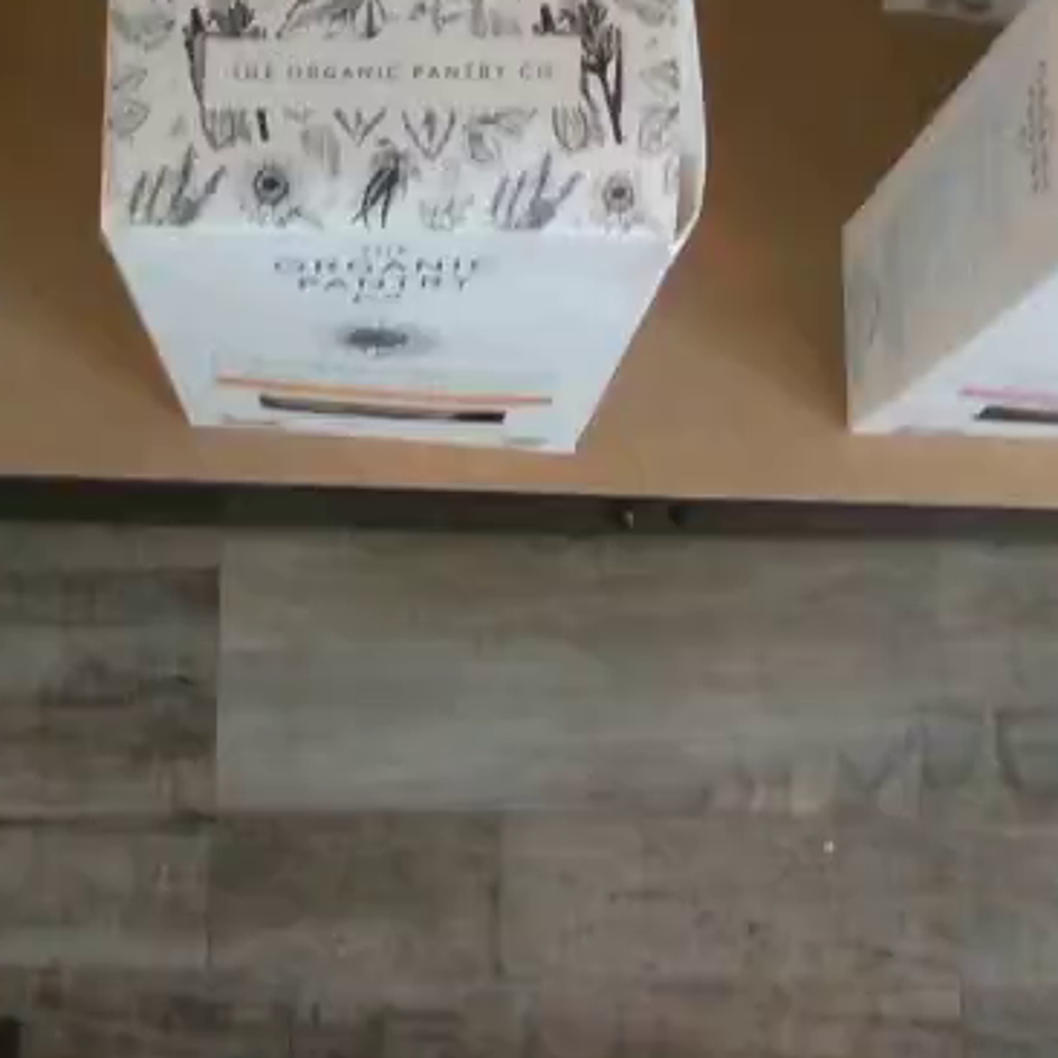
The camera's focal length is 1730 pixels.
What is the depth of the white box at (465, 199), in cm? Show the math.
Actual span ≈ 12.2 cm
Edges: (105, 181), (694, 212)
Span in pixels = √((694 - 105)² + (212 - 181)²) = 590 px
Distance = focal length × actual span / span in pixels = 1730 × 12.2 / 590 = 35.8 cm
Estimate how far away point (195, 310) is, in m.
0.42
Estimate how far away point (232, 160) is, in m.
0.36
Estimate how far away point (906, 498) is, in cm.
53.4
